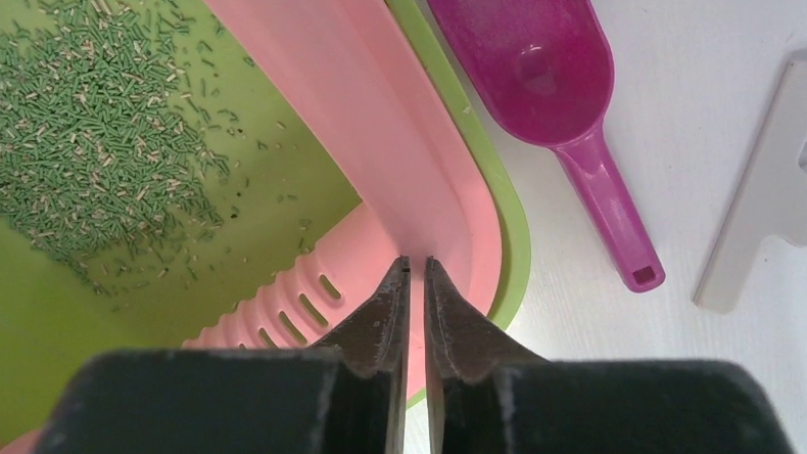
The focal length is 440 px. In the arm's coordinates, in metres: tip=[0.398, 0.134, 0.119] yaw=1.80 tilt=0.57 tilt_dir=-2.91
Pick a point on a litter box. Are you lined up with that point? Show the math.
Litter box: pixel (56, 322)
Where the gripper would land: (418, 187)
Error right in the picture ≈ -0.203 m
Error up in the picture ≈ -0.072 m
Picture right, in the arm's axes = (cos(yaw), sin(yaw)) = (cos(1.80), sin(1.80)) = (-0.227, 0.974)
Picture up, in the arm's axes = (-sin(yaw), cos(yaw)) = (-0.974, -0.227)
Move = error right * picture right + error up * picture up = -0.203 * (-0.227, 0.974) + (-0.072) * (-0.974, -0.227) = (0.116, -0.181) m
Goal = tip + move = (0.398, 0.134) + (0.116, -0.181) = (0.514, -0.047) m
Length of the move = sqrt(0.116^2 + (-0.181)^2) = 0.215 m
Lined up (within 0.02 m)? 0.215 >= 0.02, so no
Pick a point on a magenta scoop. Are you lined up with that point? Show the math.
Magenta scoop: pixel (516, 16)
Where the gripper would land: (418, 187)
Error right in the picture ≈ 0.046 m
Error up in the picture ≈ 0.087 m
Picture right, in the arm's axes = (cos(yaw), sin(yaw)) = (cos(1.80), sin(1.80)) = (-0.227, 0.974)
Picture up, in the arm's axes = (-sin(yaw), cos(yaw)) = (-0.974, -0.227)
Move = error right * picture right + error up * picture up = 0.046 * (-0.227, 0.974) + 0.087 * (-0.974, -0.227) = (-0.095, 0.025) m
Goal = tip + move = (0.398, 0.134) + (-0.095, 0.025) = (0.303, 0.159) m
Length of the move = sqrt((-0.095)^2 + 0.025^2) = 0.098 m
Lined up (within 0.02 m)? 0.098 >= 0.02, so no
